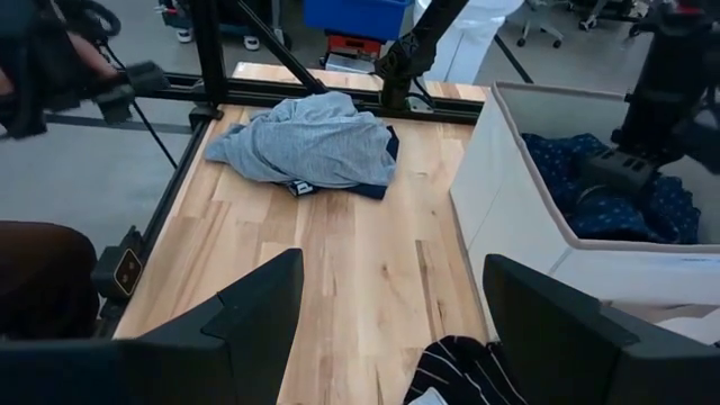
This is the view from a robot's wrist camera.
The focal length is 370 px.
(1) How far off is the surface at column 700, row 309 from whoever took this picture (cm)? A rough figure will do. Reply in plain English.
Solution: Along the camera's viewing axis, the surface at column 700, row 309 is 39 centimeters out.
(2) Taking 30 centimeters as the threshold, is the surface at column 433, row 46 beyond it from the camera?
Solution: yes
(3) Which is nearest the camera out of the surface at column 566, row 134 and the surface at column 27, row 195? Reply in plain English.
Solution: Of the surface at column 566, row 134 and the surface at column 27, row 195, the one in front from the camera's view is the surface at column 566, row 134.
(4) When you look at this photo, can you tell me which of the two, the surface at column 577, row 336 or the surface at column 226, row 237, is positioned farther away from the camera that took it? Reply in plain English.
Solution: Ranking the surface at column 577, row 336 and the surface at column 226, row 237 by depth, the farther comes out as the surface at column 226, row 237.
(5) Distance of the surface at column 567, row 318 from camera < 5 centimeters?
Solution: no
